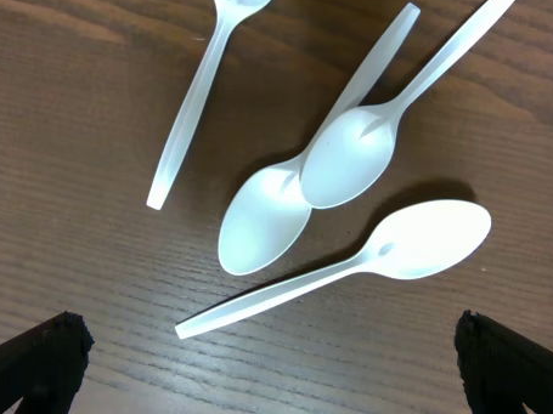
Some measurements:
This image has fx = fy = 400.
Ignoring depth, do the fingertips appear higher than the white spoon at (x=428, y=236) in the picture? no
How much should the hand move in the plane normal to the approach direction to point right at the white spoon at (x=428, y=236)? 8.0 cm to the right, then 3.2 cm down
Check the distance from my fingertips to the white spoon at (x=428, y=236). 13.0 cm
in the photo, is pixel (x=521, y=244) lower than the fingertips no
